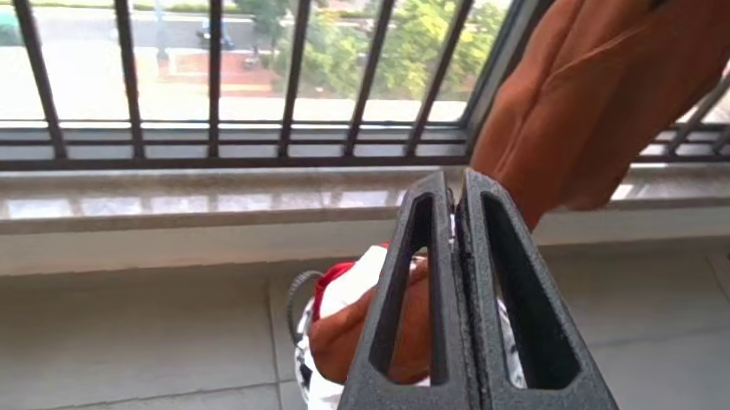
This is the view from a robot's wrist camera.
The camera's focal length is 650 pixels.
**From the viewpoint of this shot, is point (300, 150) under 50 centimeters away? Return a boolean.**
false

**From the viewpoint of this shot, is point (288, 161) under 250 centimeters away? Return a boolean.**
true

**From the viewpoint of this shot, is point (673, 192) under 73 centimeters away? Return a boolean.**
false

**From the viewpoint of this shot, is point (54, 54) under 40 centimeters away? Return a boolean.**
false

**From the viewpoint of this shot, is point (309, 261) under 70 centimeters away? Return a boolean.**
false

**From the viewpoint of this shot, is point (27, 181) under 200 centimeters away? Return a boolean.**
true

